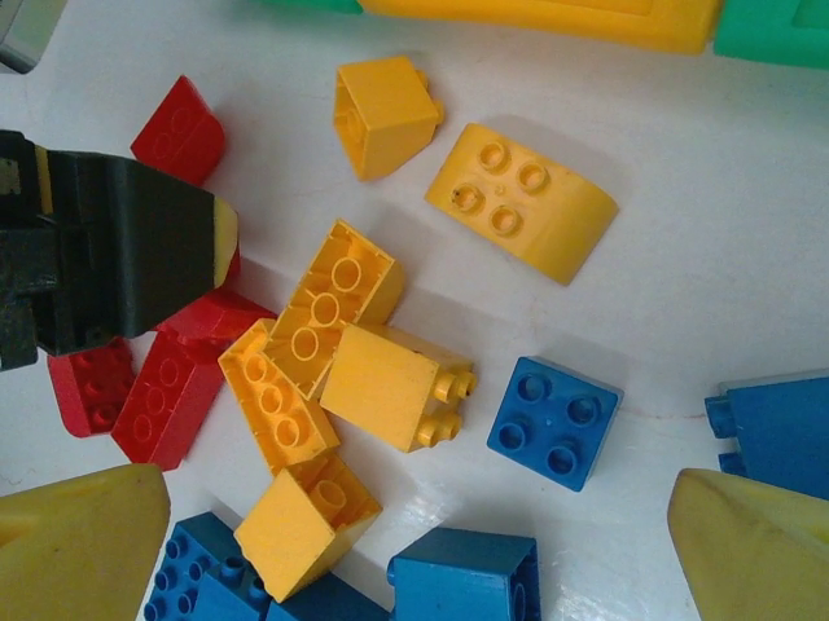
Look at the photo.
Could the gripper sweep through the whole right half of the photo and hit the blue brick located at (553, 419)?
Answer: yes
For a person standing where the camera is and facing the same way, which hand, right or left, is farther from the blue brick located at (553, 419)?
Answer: left
